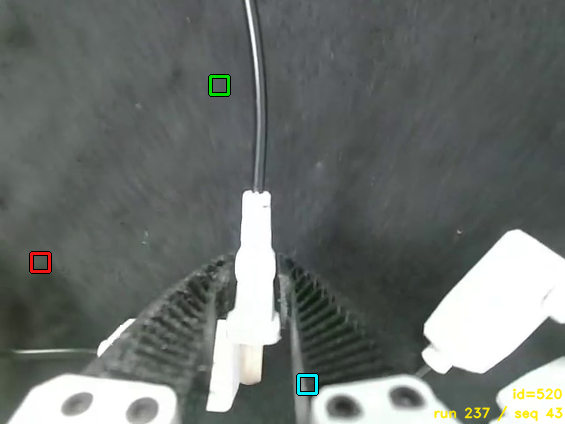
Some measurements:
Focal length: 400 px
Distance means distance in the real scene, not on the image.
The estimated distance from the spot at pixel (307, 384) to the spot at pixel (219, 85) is 114 millimeters.
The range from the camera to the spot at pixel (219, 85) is 155 millimeters.
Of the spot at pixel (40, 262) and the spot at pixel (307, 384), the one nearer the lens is the spot at pixel (307, 384).
